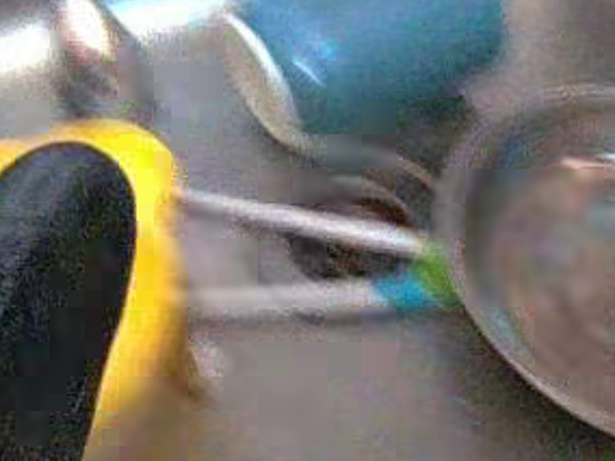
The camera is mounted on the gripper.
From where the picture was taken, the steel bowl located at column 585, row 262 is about 315 mm away.
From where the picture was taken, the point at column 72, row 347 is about 86 mm away.
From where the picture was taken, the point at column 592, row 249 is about 318 mm away.
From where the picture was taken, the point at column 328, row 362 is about 314 mm away.
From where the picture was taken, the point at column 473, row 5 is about 326 mm away.
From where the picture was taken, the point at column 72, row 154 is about 94 mm away.
